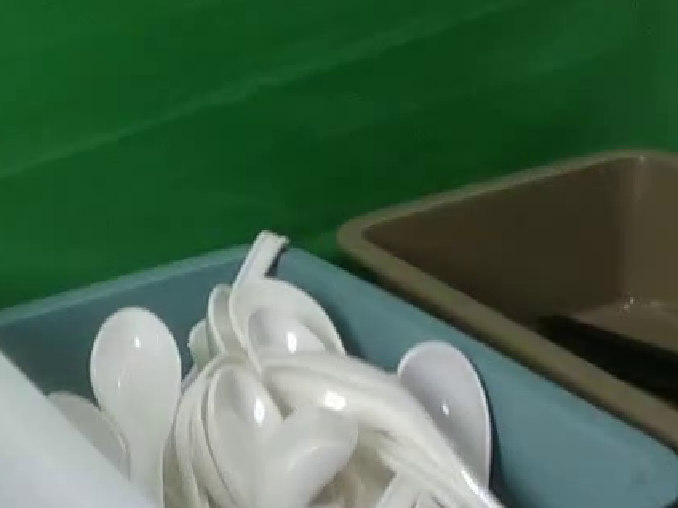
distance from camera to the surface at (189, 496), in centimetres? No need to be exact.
56 cm
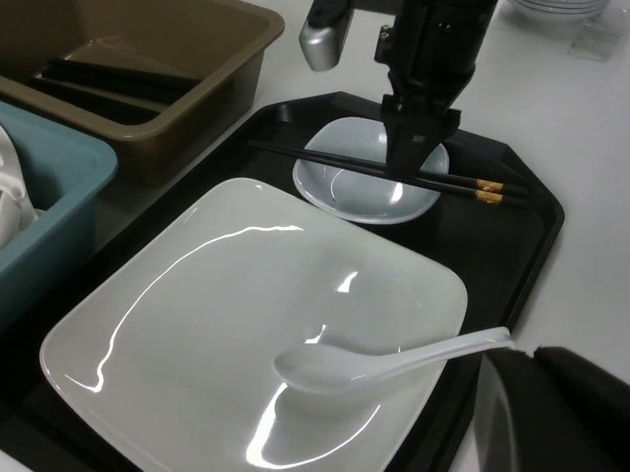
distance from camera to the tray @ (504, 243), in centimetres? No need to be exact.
49 cm
